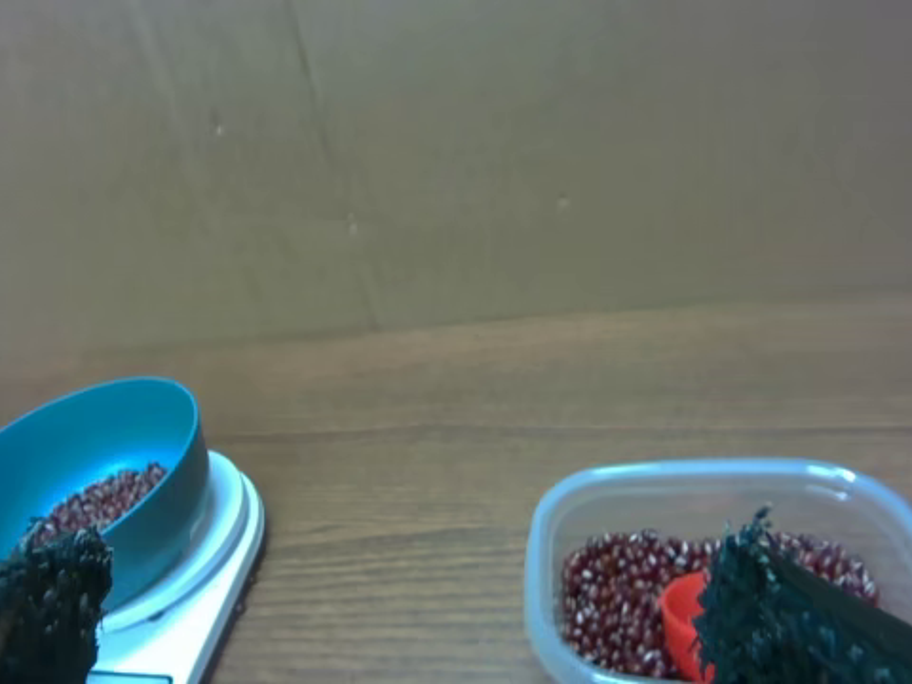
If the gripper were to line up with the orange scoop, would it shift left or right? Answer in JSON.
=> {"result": "right"}
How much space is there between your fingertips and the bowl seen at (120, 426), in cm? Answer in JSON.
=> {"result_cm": 40.1}
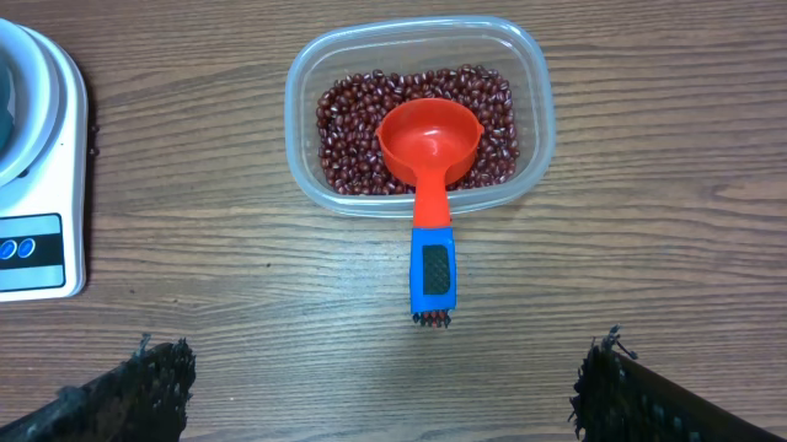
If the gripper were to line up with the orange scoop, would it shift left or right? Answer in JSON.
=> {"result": "right"}
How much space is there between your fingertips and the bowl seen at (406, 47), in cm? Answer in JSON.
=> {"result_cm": 21.7}
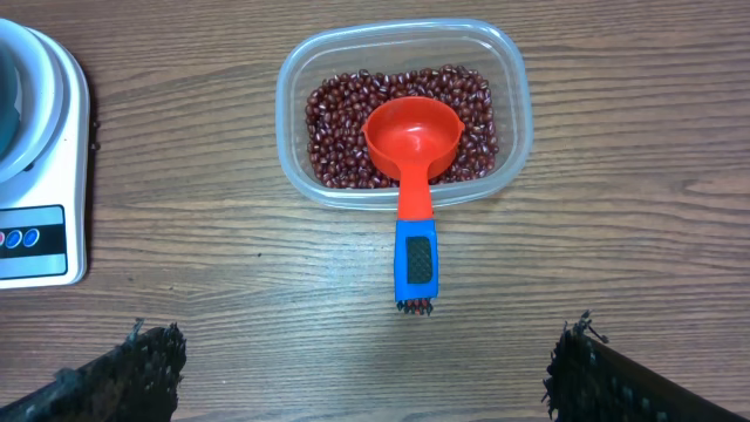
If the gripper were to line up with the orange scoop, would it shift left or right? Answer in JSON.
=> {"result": "right"}
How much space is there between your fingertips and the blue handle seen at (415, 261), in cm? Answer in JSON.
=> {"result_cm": 10.7}
